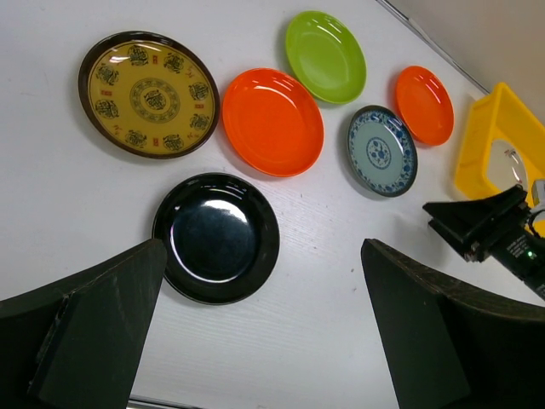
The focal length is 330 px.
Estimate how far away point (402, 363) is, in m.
0.106
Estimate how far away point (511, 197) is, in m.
0.430
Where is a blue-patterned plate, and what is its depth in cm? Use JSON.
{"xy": [381, 145], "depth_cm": 54.2}
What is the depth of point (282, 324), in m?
0.413
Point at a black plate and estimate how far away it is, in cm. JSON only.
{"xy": [216, 225], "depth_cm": 39.0}
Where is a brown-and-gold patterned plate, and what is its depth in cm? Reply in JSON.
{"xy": [150, 97], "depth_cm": 37.6}
